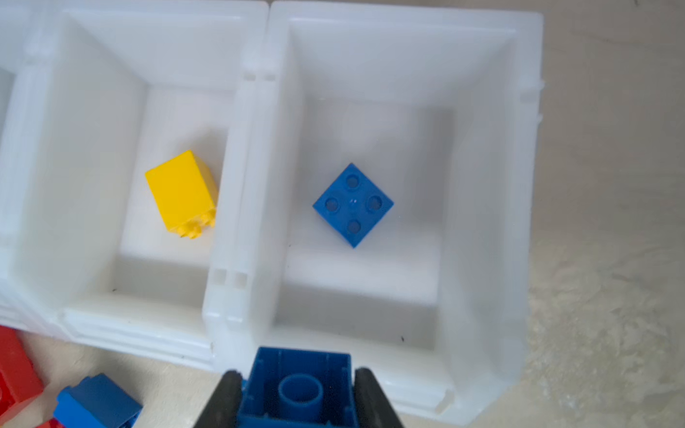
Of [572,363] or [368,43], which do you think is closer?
[368,43]

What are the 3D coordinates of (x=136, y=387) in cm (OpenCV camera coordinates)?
(-14.3, 11.3, 21.2)

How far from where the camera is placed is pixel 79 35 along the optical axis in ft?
0.531

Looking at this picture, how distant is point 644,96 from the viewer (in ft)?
0.752

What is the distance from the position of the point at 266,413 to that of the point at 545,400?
0.194 meters

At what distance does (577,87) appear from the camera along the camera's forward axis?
0.754ft

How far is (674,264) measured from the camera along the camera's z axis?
220 millimetres

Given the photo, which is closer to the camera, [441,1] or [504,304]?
[504,304]

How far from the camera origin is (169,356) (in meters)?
0.180

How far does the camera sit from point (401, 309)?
21.5 cm

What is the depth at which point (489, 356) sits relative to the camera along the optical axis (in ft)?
0.467

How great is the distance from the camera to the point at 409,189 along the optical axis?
221 mm

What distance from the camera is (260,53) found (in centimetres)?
14.9

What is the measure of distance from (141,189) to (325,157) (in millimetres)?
136

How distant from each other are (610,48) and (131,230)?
338 millimetres

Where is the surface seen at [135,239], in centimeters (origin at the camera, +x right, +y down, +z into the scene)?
(-14.9, 1.7, 21.7)

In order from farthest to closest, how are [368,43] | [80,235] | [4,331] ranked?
1. [4,331]
2. [80,235]
3. [368,43]

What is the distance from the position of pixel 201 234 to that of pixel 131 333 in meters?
0.071

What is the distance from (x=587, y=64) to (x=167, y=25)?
0.837 ft

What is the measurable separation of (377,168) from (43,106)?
193mm

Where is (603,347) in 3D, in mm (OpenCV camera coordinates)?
(149, 72, 216)

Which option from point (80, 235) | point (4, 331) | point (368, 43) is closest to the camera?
point (368, 43)

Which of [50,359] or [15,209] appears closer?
[15,209]
